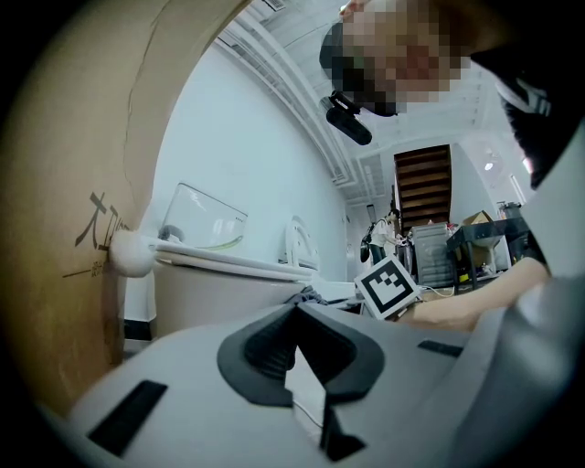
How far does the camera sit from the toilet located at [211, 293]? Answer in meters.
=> 0.154 meters
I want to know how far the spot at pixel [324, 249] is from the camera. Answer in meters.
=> 1.976 meters
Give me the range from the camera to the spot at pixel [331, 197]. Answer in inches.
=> 99.5 inches
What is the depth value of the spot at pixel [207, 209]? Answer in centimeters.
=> 52.6 centimeters
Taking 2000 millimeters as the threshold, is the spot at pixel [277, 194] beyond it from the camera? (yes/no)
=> no
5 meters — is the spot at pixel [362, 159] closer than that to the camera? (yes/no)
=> yes
